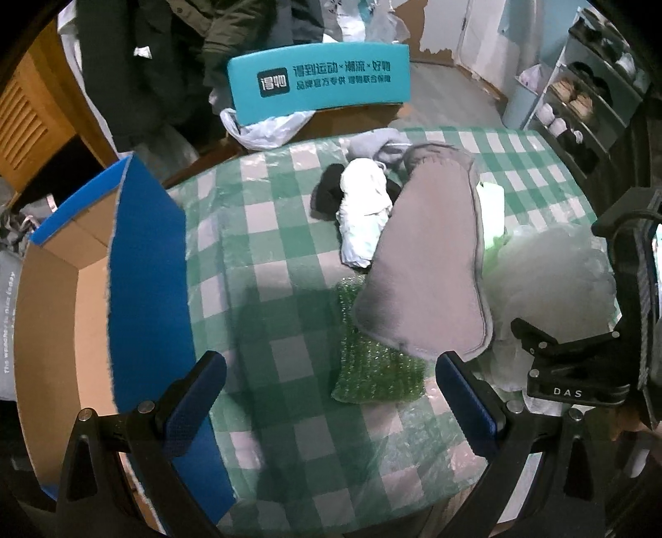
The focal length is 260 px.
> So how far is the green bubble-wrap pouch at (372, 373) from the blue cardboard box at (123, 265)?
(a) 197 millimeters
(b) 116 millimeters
(a) 197 millimeters
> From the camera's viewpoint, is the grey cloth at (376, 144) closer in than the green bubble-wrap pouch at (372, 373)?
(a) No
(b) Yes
(a) No
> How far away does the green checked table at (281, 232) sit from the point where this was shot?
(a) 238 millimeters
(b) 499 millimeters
(a) 238 millimeters
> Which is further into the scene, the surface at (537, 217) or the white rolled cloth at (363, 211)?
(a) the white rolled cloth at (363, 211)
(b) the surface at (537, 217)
(b) the surface at (537, 217)
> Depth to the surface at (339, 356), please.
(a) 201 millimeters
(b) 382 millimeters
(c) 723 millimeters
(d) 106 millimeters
(a) 201 millimeters
